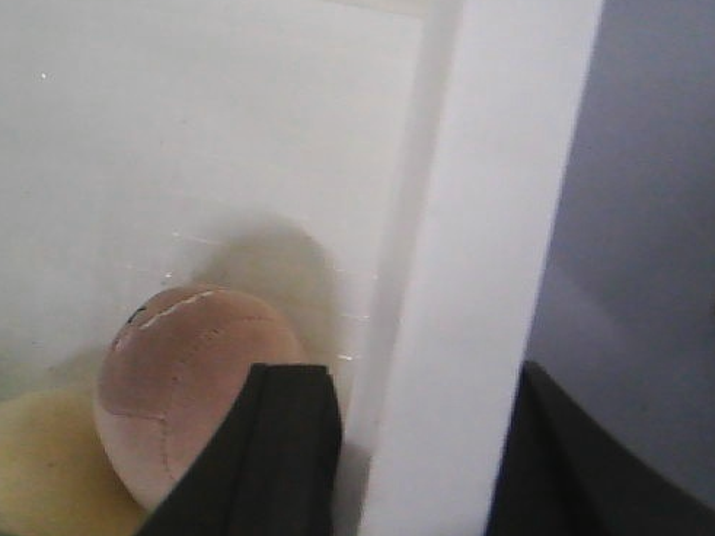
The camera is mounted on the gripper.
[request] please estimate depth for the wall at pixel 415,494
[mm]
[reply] ~79 millimeters
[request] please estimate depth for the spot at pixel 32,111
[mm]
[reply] ~326 millimeters
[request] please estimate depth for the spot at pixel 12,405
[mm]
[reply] ~267 millimeters
